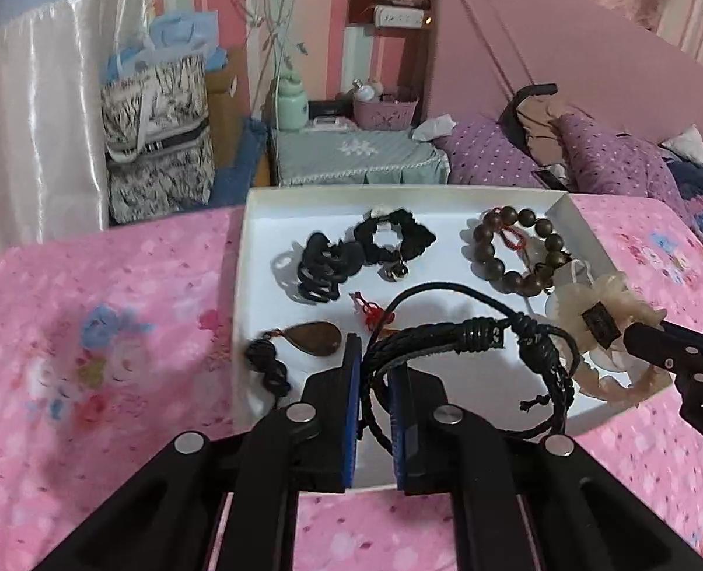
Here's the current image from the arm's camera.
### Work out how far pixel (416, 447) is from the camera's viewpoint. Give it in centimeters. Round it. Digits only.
7

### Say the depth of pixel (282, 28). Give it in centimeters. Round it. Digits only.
87

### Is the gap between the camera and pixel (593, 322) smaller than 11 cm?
No

